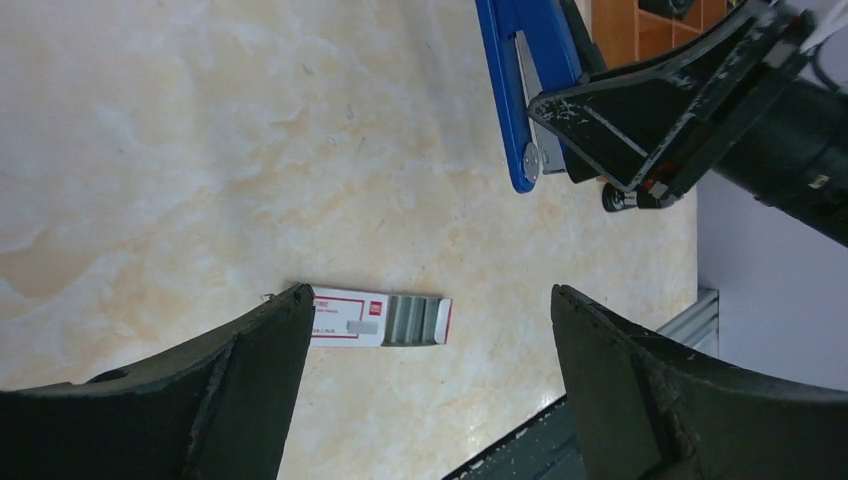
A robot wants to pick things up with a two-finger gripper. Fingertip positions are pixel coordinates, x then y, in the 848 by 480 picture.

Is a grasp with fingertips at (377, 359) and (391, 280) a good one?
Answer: Yes

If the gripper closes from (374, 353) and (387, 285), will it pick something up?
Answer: Yes

